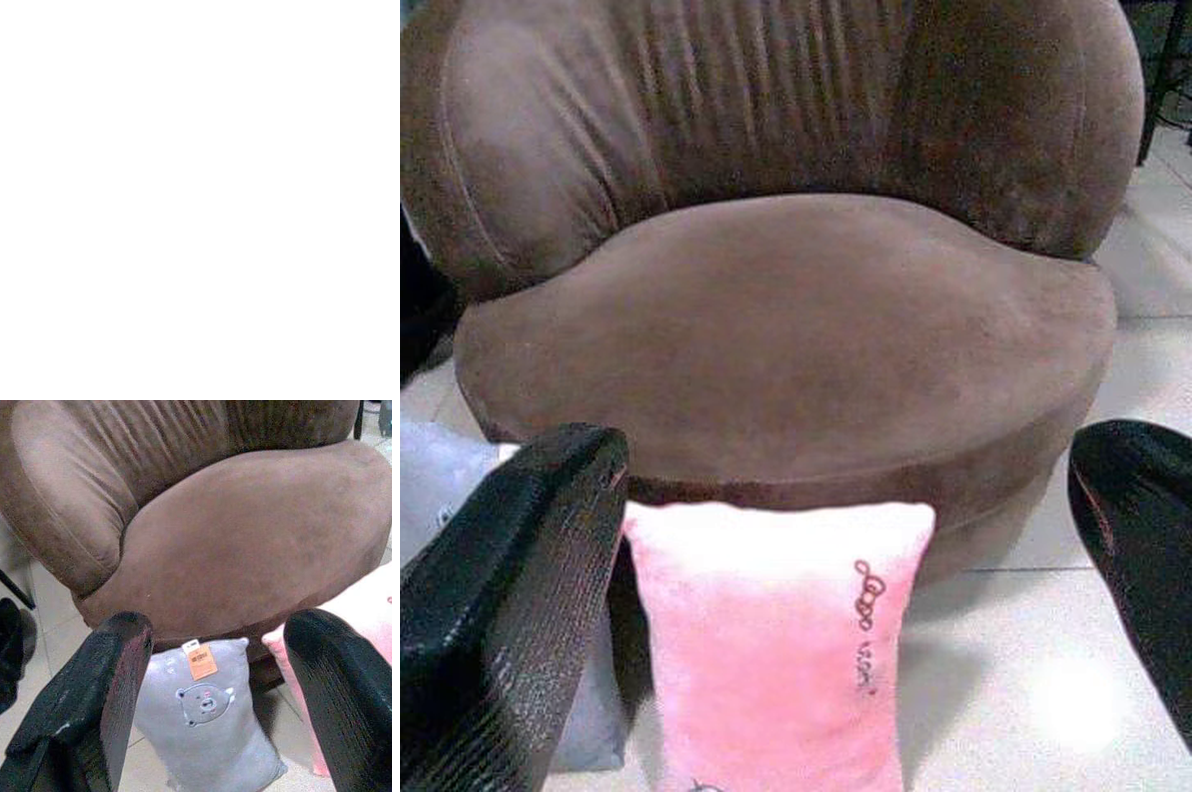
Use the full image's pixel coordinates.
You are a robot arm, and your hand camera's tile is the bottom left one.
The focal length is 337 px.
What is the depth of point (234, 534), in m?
0.669
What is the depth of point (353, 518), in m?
0.651
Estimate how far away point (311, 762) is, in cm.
75.2
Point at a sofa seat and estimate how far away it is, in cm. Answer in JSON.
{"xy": [255, 547], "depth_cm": 63.8}
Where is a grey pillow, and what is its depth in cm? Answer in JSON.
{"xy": [207, 727], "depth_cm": 58.0}
